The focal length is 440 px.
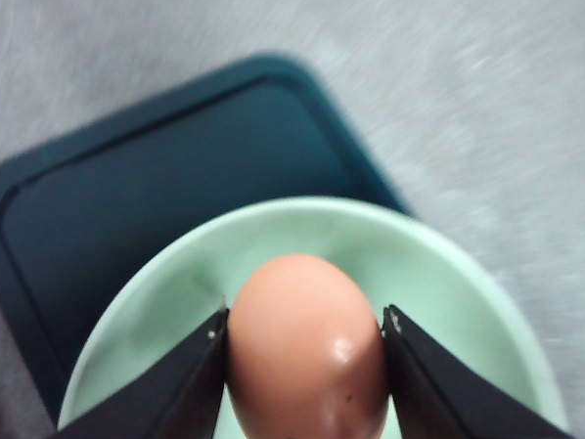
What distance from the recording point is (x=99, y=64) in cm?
21.7

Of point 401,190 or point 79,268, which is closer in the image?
point 79,268

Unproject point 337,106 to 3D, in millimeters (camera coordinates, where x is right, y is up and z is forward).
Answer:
(23, 56, 219)

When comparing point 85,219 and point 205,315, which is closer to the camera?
point 205,315

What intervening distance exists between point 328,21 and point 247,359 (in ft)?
0.630

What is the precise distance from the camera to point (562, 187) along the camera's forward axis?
220mm

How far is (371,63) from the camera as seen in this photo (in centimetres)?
23.0

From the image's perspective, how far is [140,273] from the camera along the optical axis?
133mm

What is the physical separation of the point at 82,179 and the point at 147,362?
9.5cm

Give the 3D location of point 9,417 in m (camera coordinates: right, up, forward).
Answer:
(-0.104, -0.073, 0.169)

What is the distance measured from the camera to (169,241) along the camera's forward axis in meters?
0.192

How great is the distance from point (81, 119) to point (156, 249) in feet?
0.235

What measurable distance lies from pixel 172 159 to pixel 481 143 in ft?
0.498

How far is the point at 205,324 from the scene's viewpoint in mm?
117

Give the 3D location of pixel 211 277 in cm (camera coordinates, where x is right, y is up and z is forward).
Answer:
(-2.7, -1.9, 15.0)

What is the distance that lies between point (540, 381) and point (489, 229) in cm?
9.5

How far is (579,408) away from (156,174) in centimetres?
21.1

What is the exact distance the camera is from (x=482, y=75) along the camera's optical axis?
23.5 cm

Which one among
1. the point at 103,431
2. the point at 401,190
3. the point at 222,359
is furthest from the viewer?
the point at 401,190

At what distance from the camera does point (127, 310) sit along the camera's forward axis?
0.131 m

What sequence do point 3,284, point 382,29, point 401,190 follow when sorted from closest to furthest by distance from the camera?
point 3,284
point 401,190
point 382,29

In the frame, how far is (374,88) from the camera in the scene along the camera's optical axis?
8.89 inches

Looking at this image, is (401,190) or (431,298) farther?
(401,190)
